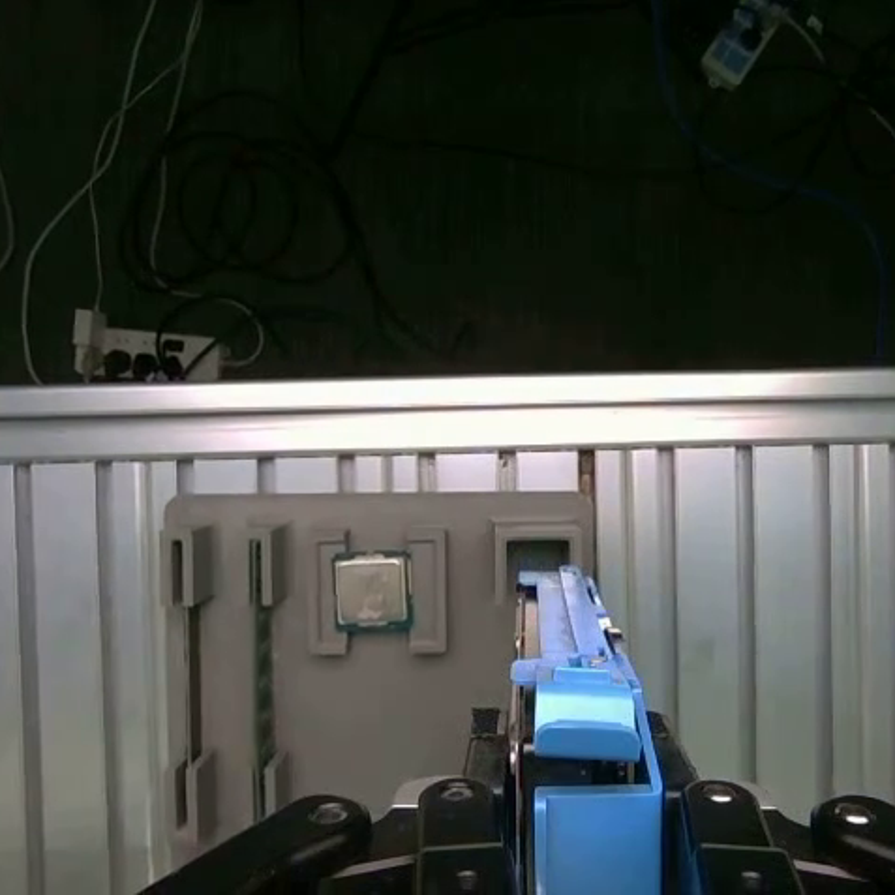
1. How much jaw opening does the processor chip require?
36 mm
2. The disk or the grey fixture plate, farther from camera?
the grey fixture plate
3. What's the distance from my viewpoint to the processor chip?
348 mm
